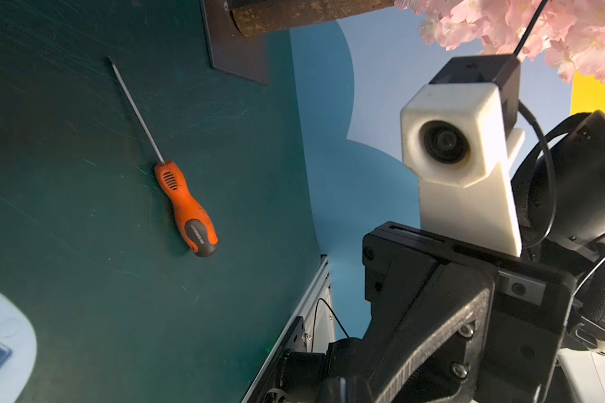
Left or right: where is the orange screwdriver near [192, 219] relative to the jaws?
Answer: Left.
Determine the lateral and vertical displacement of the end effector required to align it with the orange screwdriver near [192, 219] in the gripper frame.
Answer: 13.0cm to the left; 3.9cm down.
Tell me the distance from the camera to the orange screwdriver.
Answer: 25.9cm.
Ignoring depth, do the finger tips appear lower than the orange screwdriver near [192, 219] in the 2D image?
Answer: Yes.
